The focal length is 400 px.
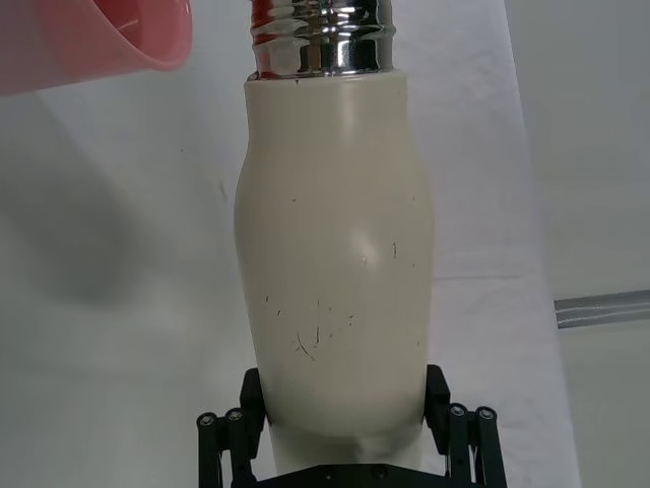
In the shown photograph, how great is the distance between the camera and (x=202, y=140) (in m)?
0.319

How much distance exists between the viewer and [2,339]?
145 millimetres

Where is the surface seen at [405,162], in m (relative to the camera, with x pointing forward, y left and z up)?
(0.113, -0.022, 0.025)

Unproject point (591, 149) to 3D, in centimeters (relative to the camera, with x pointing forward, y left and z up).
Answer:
(67.1, -44.5, 17.0)

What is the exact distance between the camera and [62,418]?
163mm

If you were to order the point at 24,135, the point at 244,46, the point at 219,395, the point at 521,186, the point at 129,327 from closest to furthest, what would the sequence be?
the point at 24,135 → the point at 129,327 → the point at 219,395 → the point at 244,46 → the point at 521,186

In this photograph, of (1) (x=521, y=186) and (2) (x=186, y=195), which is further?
(1) (x=521, y=186)

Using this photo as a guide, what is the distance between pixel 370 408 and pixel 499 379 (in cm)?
44.4

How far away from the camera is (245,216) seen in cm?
11.7

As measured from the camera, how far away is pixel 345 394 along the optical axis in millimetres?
133

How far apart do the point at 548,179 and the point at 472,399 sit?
407mm

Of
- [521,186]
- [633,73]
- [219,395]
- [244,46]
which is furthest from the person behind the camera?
[633,73]

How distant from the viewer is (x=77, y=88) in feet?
0.657

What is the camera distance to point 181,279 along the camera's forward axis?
0.854 ft

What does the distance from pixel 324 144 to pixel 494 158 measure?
1.507 ft

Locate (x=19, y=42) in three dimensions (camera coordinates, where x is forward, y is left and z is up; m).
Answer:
(0.109, 0.084, 0.057)

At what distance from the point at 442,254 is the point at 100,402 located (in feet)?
1.386

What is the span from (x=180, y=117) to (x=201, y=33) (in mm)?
108

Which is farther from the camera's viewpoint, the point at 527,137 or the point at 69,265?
the point at 527,137

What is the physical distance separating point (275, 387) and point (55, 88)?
0.173 metres

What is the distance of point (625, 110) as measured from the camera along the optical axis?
65.3cm

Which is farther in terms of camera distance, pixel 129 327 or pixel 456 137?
pixel 456 137

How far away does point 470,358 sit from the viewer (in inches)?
20.41
